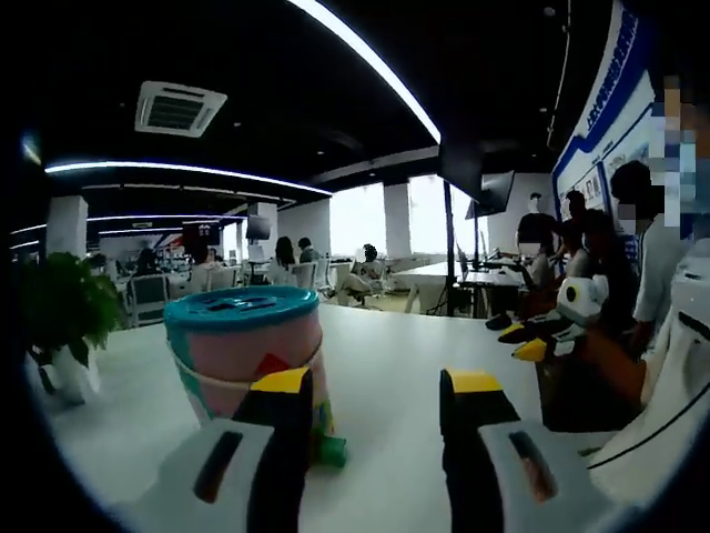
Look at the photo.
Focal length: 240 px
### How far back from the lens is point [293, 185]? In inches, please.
around 187.8 in

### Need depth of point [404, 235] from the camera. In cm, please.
around 505.0 cm

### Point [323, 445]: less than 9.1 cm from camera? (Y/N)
N

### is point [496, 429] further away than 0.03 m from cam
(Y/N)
Y

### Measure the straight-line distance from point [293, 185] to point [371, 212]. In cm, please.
around 190.6 cm

